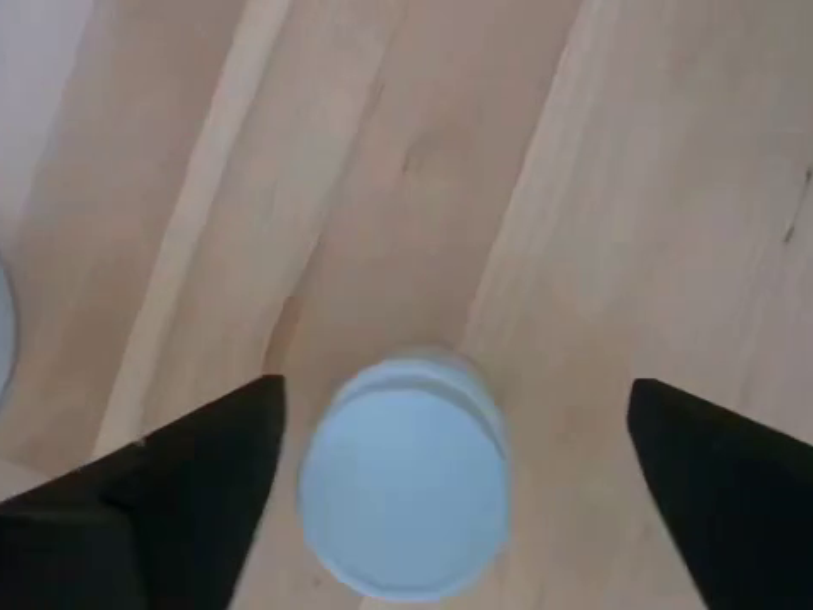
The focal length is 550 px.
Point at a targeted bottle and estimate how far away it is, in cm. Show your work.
Pixel: (406, 479)
Edges: (299, 477), (510, 477)
Apparent span = 510 − 299 = 211 px
True span ≈ 3.4 cm
Distance from the camera = focal length × true span / apparent span = 550 × 3.4 / 211 = 8.9 cm
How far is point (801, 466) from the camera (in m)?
0.068
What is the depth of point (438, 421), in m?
0.086
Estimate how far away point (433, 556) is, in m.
0.089
